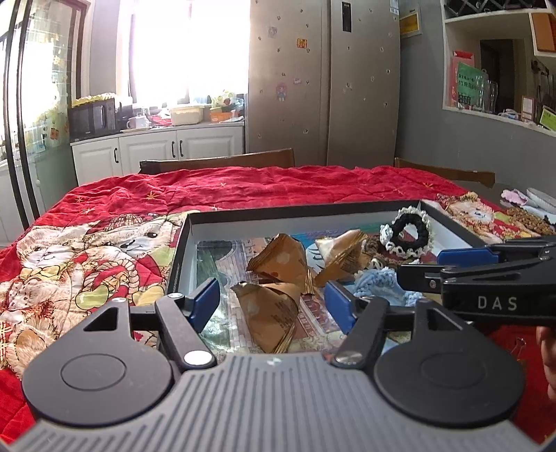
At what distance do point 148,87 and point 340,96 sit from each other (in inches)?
63.47

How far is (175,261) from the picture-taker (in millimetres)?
201

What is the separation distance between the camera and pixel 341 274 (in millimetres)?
217

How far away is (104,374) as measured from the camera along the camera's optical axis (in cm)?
4.5

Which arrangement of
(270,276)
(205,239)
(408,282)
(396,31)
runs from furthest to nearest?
(396,31) > (205,239) > (270,276) > (408,282)

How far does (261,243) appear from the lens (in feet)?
0.936

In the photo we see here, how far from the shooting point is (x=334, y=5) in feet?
3.448

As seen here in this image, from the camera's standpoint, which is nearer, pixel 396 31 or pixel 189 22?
pixel 396 31

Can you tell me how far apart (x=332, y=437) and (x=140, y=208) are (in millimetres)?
423

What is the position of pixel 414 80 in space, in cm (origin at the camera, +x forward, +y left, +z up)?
(123.2, -84.7, 85.0)

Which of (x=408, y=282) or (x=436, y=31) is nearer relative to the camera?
(x=408, y=282)

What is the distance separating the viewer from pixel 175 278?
187mm

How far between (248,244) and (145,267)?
0.382 feet

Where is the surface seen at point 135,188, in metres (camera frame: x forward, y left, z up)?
(0.453, 0.273, 0.062)

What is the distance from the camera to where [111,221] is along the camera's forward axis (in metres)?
0.339

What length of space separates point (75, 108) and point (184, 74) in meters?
0.952

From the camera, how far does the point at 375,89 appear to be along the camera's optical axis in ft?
4.261
